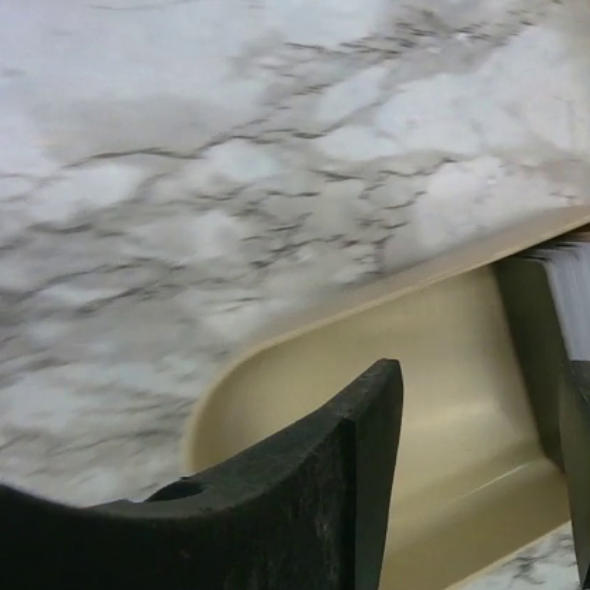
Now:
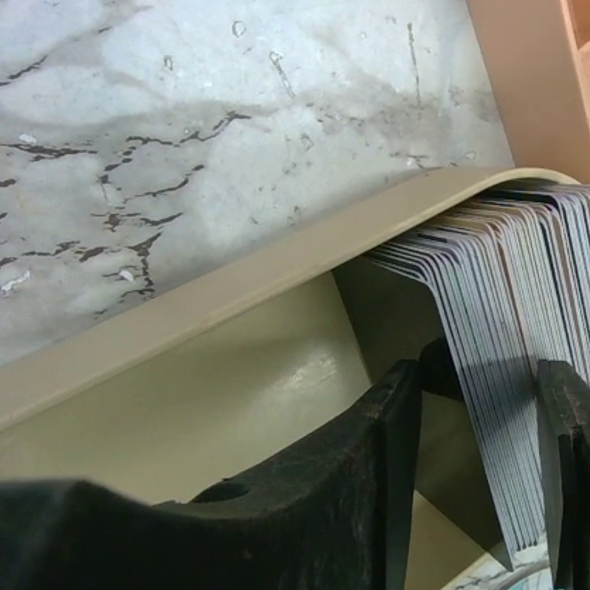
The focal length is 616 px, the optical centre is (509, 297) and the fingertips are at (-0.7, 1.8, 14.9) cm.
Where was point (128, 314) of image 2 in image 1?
[364, 287]
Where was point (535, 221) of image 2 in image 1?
out of view
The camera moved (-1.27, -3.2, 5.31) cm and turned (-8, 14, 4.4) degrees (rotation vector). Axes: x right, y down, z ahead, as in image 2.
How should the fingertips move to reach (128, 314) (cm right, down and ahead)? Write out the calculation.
Same point in image 1: (364, 287)
Lens distortion: small
With the camera's turn undone = (364, 287) rotated by (8, -14, -4.4) degrees = (185, 213)
Disparity in y = 213 - 314 = -101 px
Pixels from centre = 213 - 297 = -84 px
Depth = (focal length · move down - pixels from centre · move ahead) / disparity = (616 · (-3.2) - (-84) · 5.31) / (-101) = (-1971.2 - (-446.04)) / (-101) = -1525.16 / (-101) = 15.1 cm
Right of the camera = (x - centre x) · depth / focal length = (128 - 509) · 15.1 / 616 = -9.3 cm
Down from the camera = (y - centre y) · depth / focal length = (314 - 297) · 15.1 / 616 = 0.4 cm
From the fingertips = (right, down, depth) - fingertips = (-9.3, 0.4, 15.1) - (-0.7, 1.8, 14.9) = (-8.6, -1.4, 0.2) cm
Between the fingers? no
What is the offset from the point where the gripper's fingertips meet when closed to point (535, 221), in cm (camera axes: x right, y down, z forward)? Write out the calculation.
Same point in image 1: out of view, so can't triangulate
Depth ≈ 14.2 cm
Right of the camera = (x - centre x) · depth / focal length = (535 - 509) · 14.2 / 616 = 0.6 cm
Down from the camera = (y - centre y) · depth / focal length = (221 - 297) · 14.2 / 616 = -1.8 cm
From the fingertips = (right, down, depth) - fingertips = (0.6, -1.8, 14.2) - (-0.7, 1.8, 14.9) = (1.3, -3.6, -0.7) cm
Between the fingers? no
